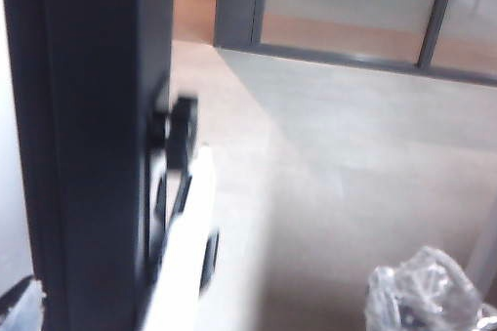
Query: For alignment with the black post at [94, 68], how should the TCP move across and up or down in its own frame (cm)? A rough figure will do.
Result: Left by 3 cm, up by 3 cm
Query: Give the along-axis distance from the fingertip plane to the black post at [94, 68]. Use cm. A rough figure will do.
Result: 3 cm
